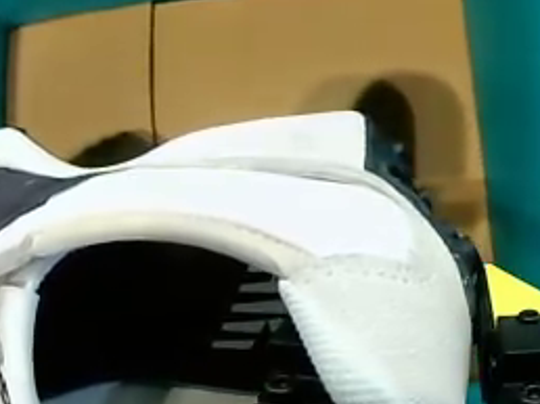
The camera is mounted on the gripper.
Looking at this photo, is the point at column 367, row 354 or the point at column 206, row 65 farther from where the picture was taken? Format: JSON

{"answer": "point at column 206, row 65"}

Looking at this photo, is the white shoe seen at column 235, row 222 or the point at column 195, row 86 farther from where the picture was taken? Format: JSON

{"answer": "point at column 195, row 86"}

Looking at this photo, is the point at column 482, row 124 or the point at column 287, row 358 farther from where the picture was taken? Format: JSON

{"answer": "point at column 482, row 124"}

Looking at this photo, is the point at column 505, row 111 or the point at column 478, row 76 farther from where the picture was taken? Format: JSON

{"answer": "point at column 478, row 76"}

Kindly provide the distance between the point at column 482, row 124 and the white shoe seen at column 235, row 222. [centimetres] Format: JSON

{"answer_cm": 21.5}

